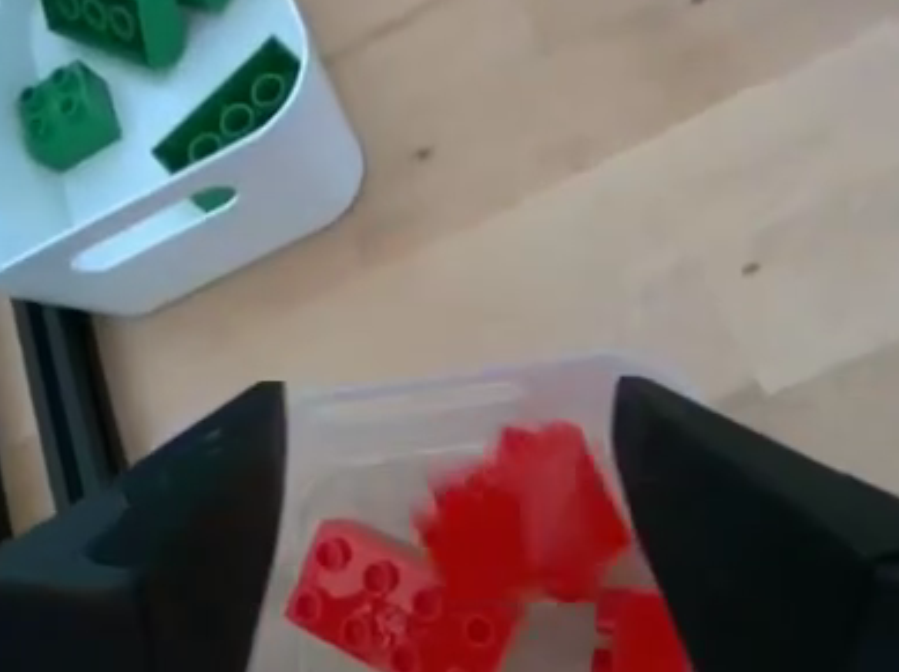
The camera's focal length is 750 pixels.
**Is the red block at pixel column 368, row 601 on the gripper's right or left side?**
left

**Is the green block at pixel column 112, row 10 on the gripper's right or left side?**
left

**Is the green brick at pixel column 65, row 109 on the gripper's right or left side?**
left

**Along the tool's pointing axis, how far past the tip is the red block at pixel column 368, row 601? (in mm)**
87

**How much does the wrist need to advance for the fingertips to be even with the green brick at pixel column 65, row 109? (in mm)**
223

**If we only count the gripper's forward direction, how far is the green block at pixel column 112, row 10 from the fingertips? (in mm)**
241

